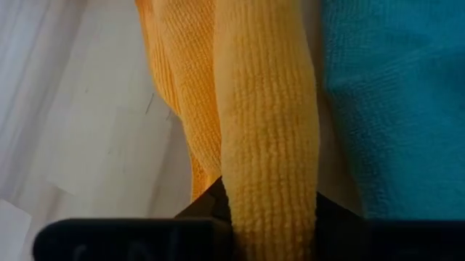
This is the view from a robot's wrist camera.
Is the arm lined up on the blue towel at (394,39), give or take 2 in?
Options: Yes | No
No
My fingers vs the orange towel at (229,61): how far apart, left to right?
left by 1.2 cm
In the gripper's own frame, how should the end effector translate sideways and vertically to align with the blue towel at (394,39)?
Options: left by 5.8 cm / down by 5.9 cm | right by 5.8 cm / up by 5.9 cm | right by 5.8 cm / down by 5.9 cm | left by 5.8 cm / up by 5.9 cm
right by 5.8 cm / up by 5.9 cm
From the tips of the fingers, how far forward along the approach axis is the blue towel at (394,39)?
1.0 cm
